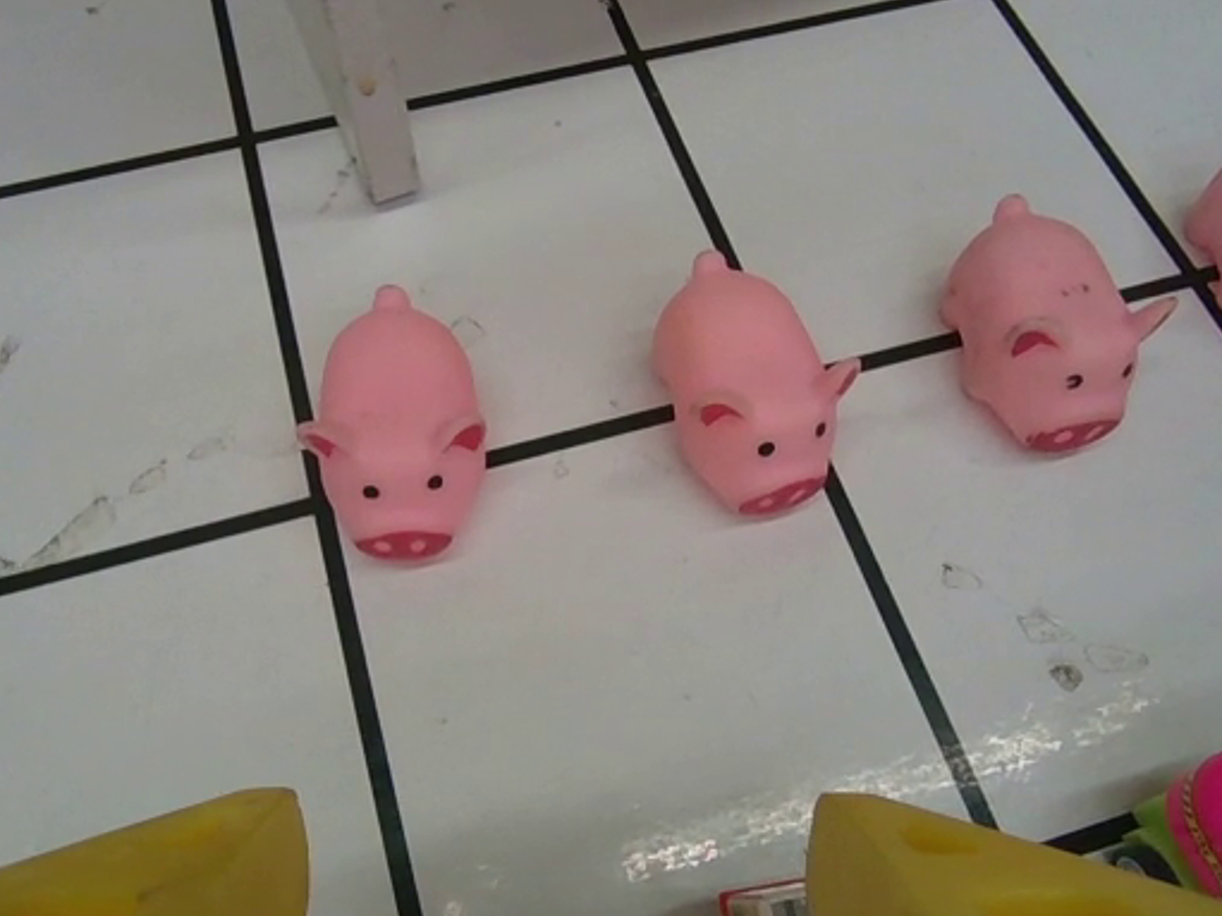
Tell me how far into the scene the small blocky toy seen at 742,369 sits, measured from the camera.
Answer: 17.3 centimeters.
To grasp the pink-topped toy seen at 395,438, what opening width is needed?
Answer: 3.2 centimeters.
how wide would u say the small blocky toy seen at 742,369 is
Answer: 4.3 centimeters.
Camera-to-pink-topped toy seen at 395,438 range?
Answer: 16.7 centimeters.
